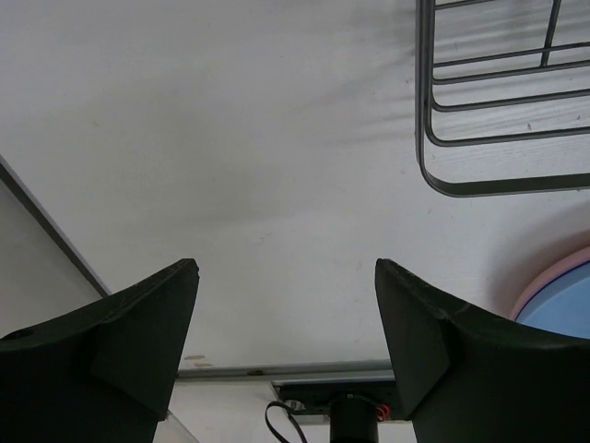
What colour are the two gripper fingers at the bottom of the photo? The two gripper fingers are black.
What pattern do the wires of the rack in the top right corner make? The rack's wires form a row of roughly parallel bars, with at least one wire crossing them.
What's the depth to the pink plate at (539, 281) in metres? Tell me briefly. Around 0.306m.
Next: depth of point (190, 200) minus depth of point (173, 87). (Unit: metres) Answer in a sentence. Point (190, 200) is farther by 0.061m.
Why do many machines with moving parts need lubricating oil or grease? Lubricant reduces friction between moving parts, which cuts down on wear and heat.
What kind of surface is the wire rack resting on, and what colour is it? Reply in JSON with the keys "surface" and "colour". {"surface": "flat, smooth tabletop or counter", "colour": "white or light grey"}
